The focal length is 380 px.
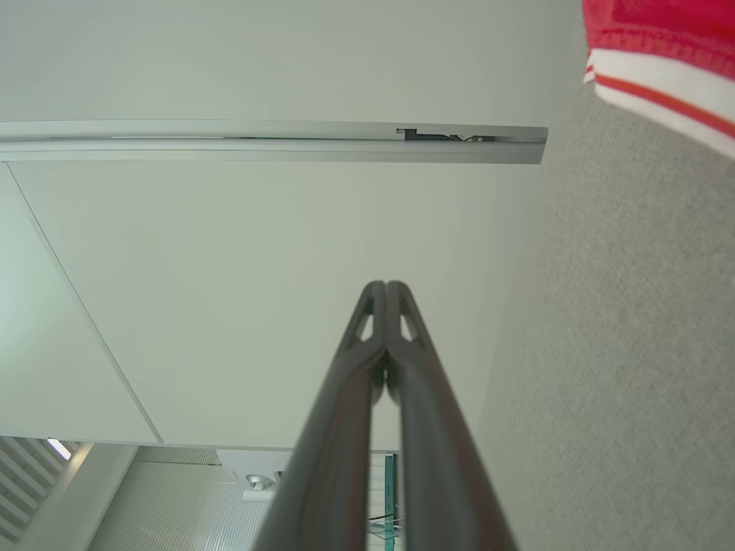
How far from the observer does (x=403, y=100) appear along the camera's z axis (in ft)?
2.042

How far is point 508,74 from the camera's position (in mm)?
583

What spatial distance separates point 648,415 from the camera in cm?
18.5

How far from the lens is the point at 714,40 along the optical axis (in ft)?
0.287

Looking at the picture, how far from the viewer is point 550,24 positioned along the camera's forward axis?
53.6 cm

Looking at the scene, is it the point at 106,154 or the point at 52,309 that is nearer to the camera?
the point at 106,154

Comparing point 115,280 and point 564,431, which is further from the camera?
point 115,280

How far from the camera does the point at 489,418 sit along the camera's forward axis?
1.679 feet

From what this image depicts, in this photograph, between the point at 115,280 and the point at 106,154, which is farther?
the point at 115,280

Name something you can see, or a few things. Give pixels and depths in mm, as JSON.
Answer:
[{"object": "garment", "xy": [714, 38], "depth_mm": 88}]

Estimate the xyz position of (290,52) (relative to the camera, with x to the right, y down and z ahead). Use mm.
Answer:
(-122, -354, 597)

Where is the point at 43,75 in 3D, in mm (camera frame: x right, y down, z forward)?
(-560, -346, 654)

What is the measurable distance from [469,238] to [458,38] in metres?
0.352

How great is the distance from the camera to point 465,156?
0.662 metres

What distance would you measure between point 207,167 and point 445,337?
62.4cm

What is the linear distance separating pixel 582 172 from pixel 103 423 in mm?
1527

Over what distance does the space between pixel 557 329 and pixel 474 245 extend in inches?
18.96

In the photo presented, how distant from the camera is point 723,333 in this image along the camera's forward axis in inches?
5.62
